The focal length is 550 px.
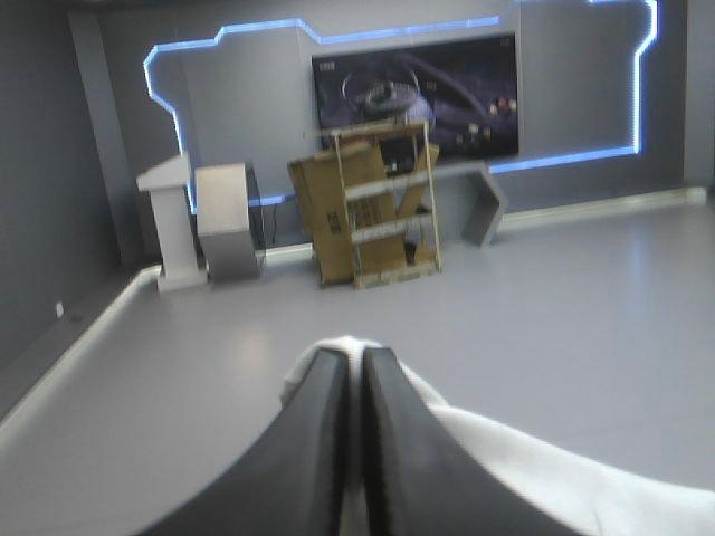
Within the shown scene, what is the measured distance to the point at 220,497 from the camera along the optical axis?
0.069m

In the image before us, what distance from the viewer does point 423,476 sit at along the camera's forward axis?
0.071 m

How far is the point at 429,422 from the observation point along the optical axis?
87mm

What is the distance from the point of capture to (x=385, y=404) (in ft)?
0.299

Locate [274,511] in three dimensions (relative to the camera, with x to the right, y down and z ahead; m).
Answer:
(-0.009, 0.030, 0.062)

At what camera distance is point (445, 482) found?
7.0 cm

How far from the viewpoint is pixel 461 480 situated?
71 millimetres

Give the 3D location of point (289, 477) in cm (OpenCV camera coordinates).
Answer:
(-0.8, 3.0, 7.1)

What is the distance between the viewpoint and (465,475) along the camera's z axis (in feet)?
0.241

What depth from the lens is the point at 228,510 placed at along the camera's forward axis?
63 mm

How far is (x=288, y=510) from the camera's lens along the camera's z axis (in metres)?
0.063

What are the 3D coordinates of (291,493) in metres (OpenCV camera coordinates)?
(-0.008, 0.031, 0.068)
